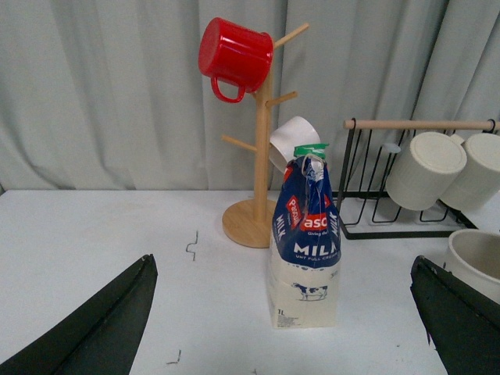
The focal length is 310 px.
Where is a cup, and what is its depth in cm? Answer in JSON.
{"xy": [235, 56], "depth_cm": 35.7}
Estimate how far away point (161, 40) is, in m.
0.457
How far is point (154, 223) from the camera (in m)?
0.542
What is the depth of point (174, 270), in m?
0.447
